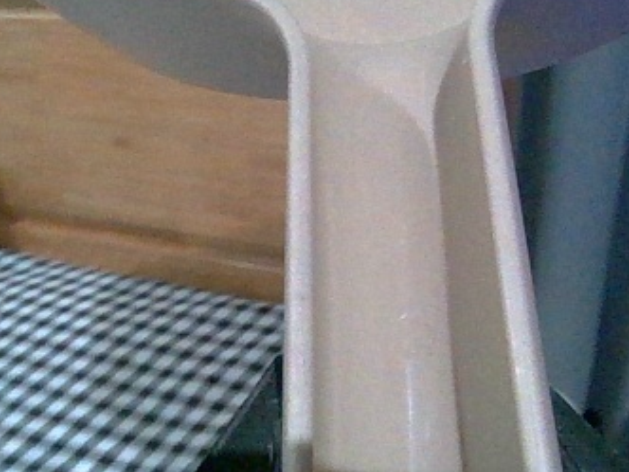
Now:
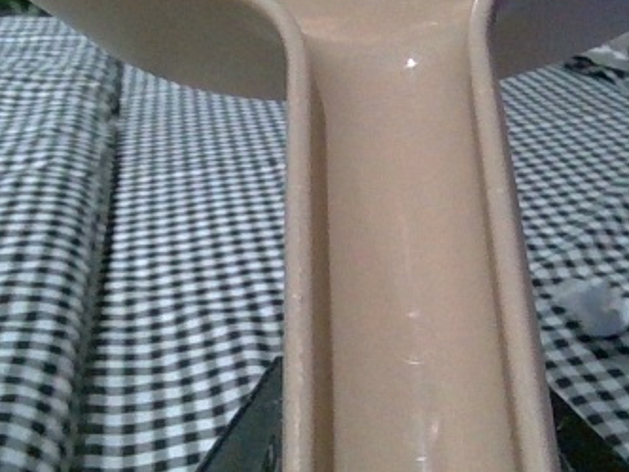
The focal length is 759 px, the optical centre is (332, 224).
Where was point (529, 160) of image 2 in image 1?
hidden
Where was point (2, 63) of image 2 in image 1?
out of view
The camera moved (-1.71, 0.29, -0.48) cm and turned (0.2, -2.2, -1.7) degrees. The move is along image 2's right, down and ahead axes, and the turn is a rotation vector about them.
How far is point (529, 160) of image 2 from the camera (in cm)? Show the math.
Same point in image 1: hidden, so can't triangulate
Depth by eye ~ 91.2 cm
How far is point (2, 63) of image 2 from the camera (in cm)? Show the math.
Same point in image 1: out of view, so can't triangulate
Depth by eye ~ 114.8 cm
